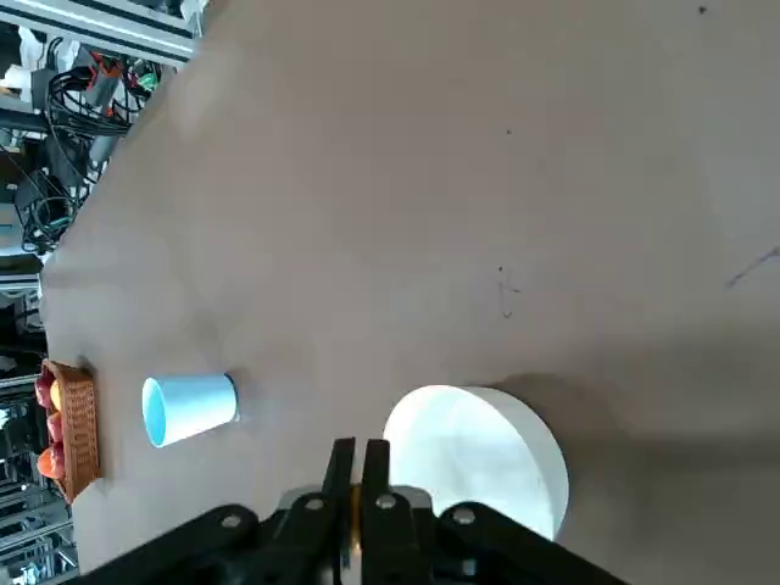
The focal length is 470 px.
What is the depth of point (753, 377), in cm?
20.6
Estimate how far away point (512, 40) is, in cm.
27.4
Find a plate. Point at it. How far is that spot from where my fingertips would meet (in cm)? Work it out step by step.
Where the fingertips would meet: at (365, 459), depth ≈ 15.6 cm
Plate: at (482, 456), depth ≈ 30.4 cm
Ahead = object depth - fingertip depth = 30.4 - 15.6 = 14.8 cm
Right of the fingertips ≈ 6.7 cm
Down from the fingertips ≈ 5.0 cm
Total distance = sqrt(ahead^2 + right^2 + down^2) = sqrt(14.8^2 + 6.7^2 + 5.0^2) = 17.0 cm
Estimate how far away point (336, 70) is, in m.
0.384
